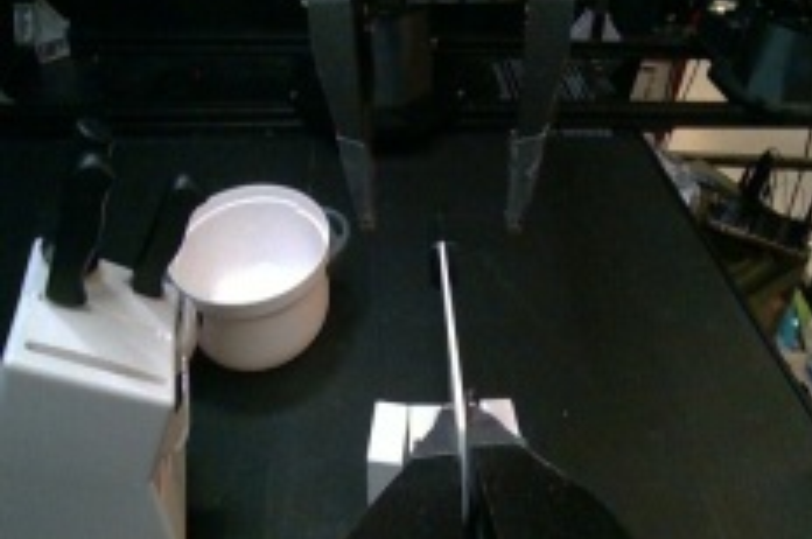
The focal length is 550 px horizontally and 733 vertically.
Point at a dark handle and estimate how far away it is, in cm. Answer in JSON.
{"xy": [89, 187], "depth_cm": 21.5}
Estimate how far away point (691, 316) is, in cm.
44.4
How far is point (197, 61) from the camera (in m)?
0.696
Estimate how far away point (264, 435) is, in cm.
35.1
